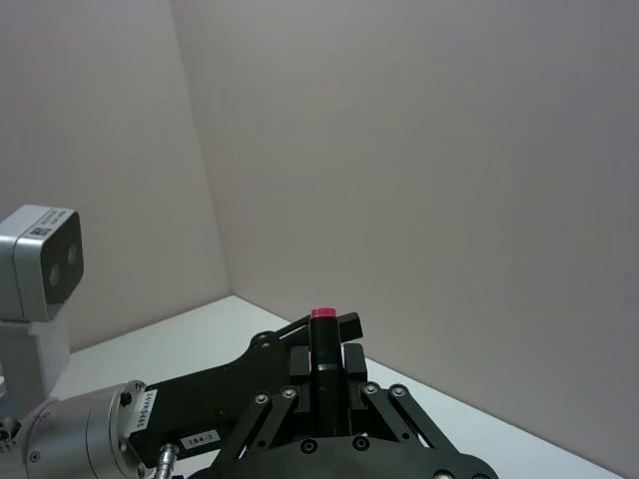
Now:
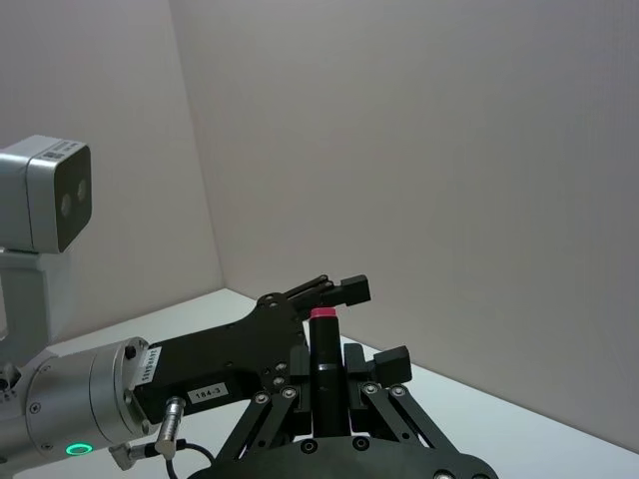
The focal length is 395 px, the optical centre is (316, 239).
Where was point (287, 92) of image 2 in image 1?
[288, 107]
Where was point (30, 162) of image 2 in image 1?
[17, 242]
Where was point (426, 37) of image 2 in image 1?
[424, 60]
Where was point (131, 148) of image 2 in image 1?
[137, 160]
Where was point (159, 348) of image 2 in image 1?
[155, 391]
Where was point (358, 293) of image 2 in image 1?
[351, 331]
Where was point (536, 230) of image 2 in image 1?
[535, 257]
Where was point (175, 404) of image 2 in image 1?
[168, 452]
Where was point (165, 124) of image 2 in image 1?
[170, 135]
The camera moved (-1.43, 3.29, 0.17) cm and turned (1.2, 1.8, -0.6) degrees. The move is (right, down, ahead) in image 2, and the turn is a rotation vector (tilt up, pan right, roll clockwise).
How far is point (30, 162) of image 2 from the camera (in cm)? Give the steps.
Match in image 1: (17, 242)
Lens distortion: small
Corrected for the turn = (17, 242) rotated by (-1.2, -1.8, 0.6) degrees = (-3, 247)
Parallax in y = 247 - 162 = 85 px
Pixels from centre = 247 - 239 = 8 px
Depth = (focal length * move down - pixels from centre * move ahead) / parallax = (395 * 3.29 - 8 * 0.17) / 85 = (1299.55 - 1.36) / 85 = 1298.19 / 85 = 15.3 cm
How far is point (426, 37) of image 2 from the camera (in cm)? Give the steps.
Match in image 1: (424, 60)
Lens distortion: small
Corrected for the turn = (424, 60) rotated by (-1.2, -1.8, 0.6) degrees = (412, 72)
Parallax in y = 72 - 37 = 35 px
Pixels from centre = 72 - 239 = -167 px
Depth = (focal length * move down - pixels from centre * move ahead) / parallax = (395 * 3.29 - (-167) * 0.17) / 35 = (1299.55 - (-28.39)) / 35 = 1327.94 / 35 = 37.9 cm
